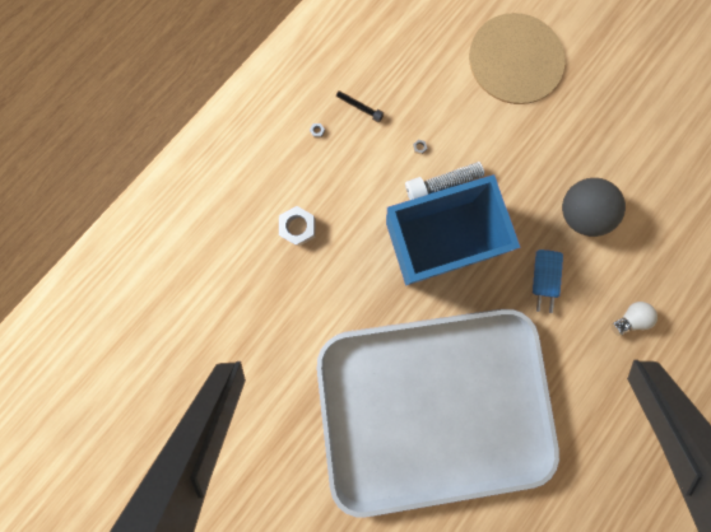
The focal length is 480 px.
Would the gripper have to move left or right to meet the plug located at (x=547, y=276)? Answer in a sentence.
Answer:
With respect to the fingers, the plug located at (x=547, y=276) is located on the right.
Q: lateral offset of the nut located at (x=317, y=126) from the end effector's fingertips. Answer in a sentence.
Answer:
The TCP must translate sideways to align with the nut located at (x=317, y=126), by 9.5 cm left.
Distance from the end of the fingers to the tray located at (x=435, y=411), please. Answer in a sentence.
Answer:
From the end effector fingertips to the tray located at (x=435, y=411) it is 35.0 cm.
